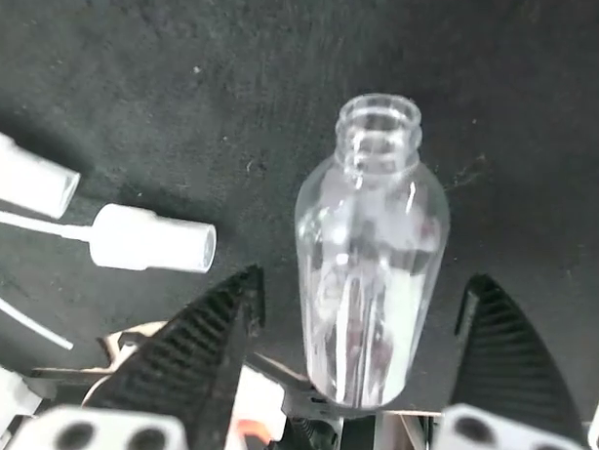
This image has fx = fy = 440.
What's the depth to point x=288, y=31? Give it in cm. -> 11.3 cm.
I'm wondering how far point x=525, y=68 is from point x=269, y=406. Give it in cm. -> 21.4 cm.
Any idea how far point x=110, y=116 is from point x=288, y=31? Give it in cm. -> 6.8 cm.
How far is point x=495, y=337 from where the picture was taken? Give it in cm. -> 9.9 cm.
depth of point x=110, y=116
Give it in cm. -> 14.4 cm.
